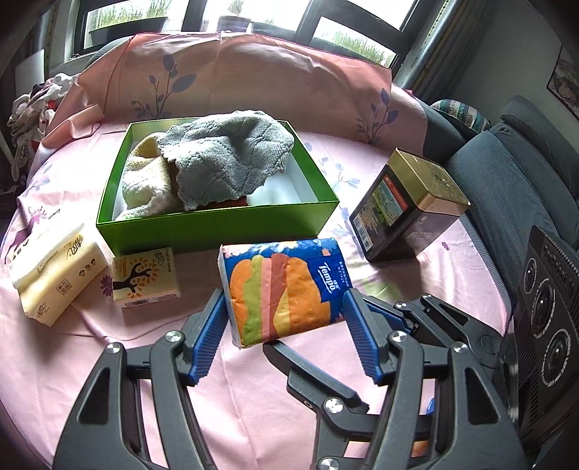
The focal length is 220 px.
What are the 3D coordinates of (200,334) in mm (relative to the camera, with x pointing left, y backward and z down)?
(35, -76, 38)

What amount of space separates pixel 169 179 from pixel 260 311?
0.530 ft

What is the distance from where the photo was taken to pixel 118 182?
8.40 inches

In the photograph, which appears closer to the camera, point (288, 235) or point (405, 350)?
point (405, 350)

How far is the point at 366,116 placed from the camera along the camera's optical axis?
0.551 metres

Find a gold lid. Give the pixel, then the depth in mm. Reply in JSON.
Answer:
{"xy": [429, 180], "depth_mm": 230}

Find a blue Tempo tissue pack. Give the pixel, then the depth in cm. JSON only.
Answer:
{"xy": [285, 289], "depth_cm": 10.8}

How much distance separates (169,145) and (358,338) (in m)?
0.245

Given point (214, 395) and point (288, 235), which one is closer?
point (214, 395)

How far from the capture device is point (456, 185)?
0.270 m

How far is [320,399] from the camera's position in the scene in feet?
0.244

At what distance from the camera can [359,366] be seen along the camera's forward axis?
0.212m

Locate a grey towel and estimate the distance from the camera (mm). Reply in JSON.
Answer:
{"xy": [227, 162], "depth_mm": 208}

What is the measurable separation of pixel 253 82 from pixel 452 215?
0.497 meters

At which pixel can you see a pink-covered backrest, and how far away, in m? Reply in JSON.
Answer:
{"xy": [253, 72], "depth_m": 0.416}

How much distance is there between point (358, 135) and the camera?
0.582m

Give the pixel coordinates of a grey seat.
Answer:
(507, 173)

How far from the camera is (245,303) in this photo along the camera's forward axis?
0.319 ft

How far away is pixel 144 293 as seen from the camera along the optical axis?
0.175 metres

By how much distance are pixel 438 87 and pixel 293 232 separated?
55.49 inches

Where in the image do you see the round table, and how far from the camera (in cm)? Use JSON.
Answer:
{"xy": [253, 410], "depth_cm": 15.7}

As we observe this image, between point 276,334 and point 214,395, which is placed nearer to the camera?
point 276,334

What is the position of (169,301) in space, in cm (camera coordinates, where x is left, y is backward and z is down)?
(12.6, -19.9, 6.7)
